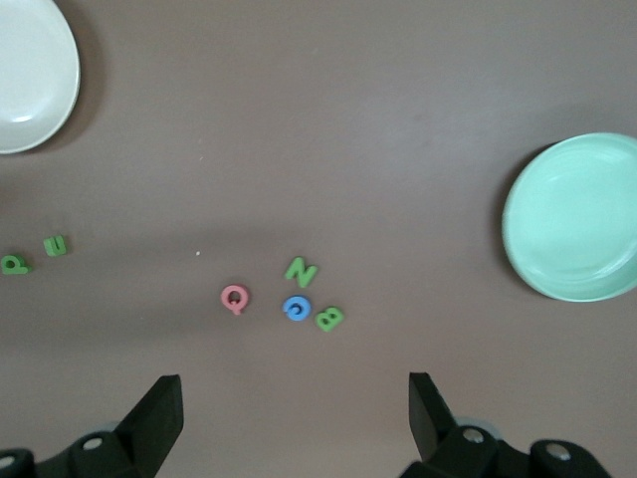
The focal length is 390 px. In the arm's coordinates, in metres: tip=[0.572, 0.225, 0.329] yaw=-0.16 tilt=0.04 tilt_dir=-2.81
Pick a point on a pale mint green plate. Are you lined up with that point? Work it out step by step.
Pale mint green plate: pixel (569, 219)
Spot straight below the gripper: (318, 253)
Offset right in the image: about 0.309 m
Offset up in the image: about 0.040 m
Image right, in the arm's axes = (cos(yaw), sin(yaw)) = (cos(-0.16), sin(-0.16)) = (0.987, -0.159)
Image up, in the arm's axes = (-sin(yaw), cos(yaw)) = (0.159, 0.987)
Move = offset right * image right + offset up * image up = 0.309 * (0.987, -0.159) + 0.040 * (0.159, 0.987) = (0.311, -0.010) m
Goal = tip + move = (0.572, 0.225) + (0.311, -0.010) = (0.883, 0.215) m
Distance to move = sqrt(0.311^2 + (-0.010)^2) = 0.311 m
Lined up (within 0.02 m)? 0.311 >= 0.02, so no
